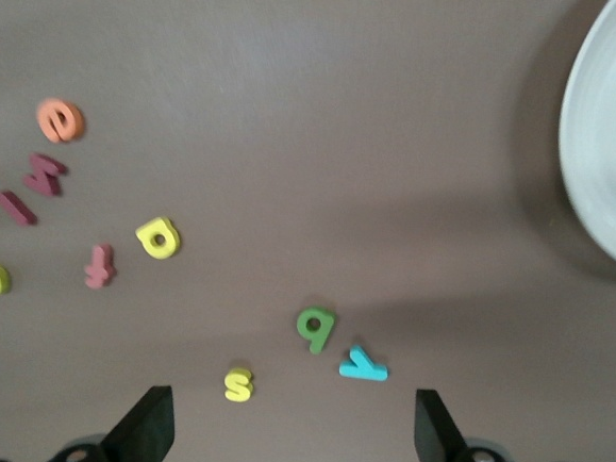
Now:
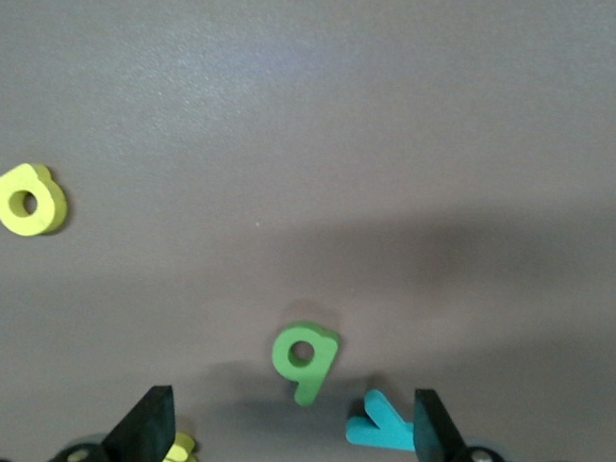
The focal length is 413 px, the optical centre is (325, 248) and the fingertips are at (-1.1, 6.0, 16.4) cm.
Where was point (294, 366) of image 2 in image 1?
[309, 331]
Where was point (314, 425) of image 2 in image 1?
[321, 364]
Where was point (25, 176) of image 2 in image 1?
[159, 225]
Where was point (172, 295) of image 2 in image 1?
[239, 291]
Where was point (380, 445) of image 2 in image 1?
[358, 377]
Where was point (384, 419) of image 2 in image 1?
[360, 361]
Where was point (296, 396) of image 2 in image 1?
[310, 348]
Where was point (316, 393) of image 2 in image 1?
[322, 346]
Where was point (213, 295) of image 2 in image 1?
[262, 291]
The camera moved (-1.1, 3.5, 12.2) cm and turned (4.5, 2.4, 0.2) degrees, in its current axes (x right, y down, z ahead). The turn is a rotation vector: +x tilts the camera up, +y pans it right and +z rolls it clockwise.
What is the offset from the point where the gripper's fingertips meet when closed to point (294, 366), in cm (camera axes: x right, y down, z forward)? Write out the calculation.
In image 1: (309, 331)
Lens distortion: small
With the camera's turn undone = (309, 331) rotated by (-4.5, -2.4, -0.2) degrees = (292, 366)
Parallax in x = 292 - 294 = -2 px, too small to triangulate
Depth by eye ≈ 16.5 cm
Right of the camera = (x - centre x) · depth / focal length = (294 - 325) · 16.5 / 413 = -1.2 cm
Down from the camera = (y - centre y) · depth / focal length = (366 - 248) · 16.5 / 413 = 4.7 cm
From the fingertips = (right, down, depth) - fingertips = (-1.2, 4.7, 16.5) - (-1.1, 6.0, 16.4) = (-0.1, -1.3, 0.1) cm
Would closing now pinch that exact spot? maybe
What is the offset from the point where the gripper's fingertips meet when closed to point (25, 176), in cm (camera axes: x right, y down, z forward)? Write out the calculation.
In image 1: (159, 225)
Lens distortion: small
With the camera's turn undone = (159, 225) rotated by (-4.5, -2.4, -0.2) degrees = (139, 258)
Parallax in x = 139 - 25 = 114 px
Pixels from centre = 139 - 325 = -186 px
Depth = (focal length · move right - pixels from centre · move ahead) / parallax = (413 · (-1.1) - (-186) · 12.2) / 114 = (-454.3 - (-2269.2)) / 114 = 1814.9 / 114 = 15.9 cm
Right of the camera ≈ -11.7 cm
Down from the camera ≈ -2.8 cm
From the fingertips = (right, down, depth) - fingertips = (-11.7, -2.8, 15.9) - (-1.1, 6.0, 16.4) = (-10.6, -8.8, -0.5) cm
Would closing now pinch that exact spot? no
